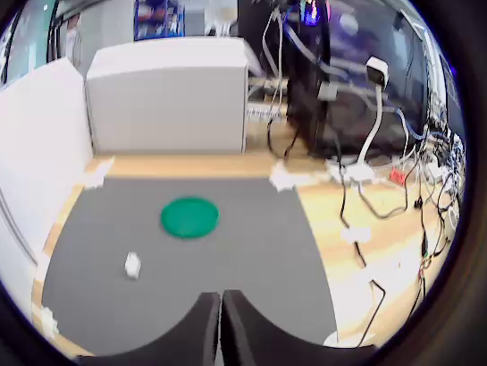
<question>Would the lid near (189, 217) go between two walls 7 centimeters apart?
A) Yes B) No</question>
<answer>B</answer>
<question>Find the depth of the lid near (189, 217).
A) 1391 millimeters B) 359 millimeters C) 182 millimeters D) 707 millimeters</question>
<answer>B</answer>
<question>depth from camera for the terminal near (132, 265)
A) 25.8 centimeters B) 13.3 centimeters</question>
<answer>A</answer>
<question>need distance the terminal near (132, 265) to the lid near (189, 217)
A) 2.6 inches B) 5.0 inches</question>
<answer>B</answer>
